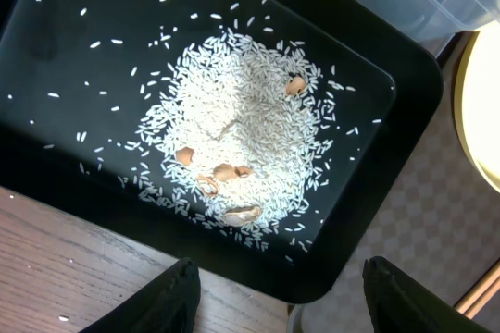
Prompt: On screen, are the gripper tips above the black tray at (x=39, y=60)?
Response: no

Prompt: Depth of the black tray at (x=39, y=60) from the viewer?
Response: around 0.189 meters

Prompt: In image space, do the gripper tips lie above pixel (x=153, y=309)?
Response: yes

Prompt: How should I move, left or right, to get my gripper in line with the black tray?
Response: left

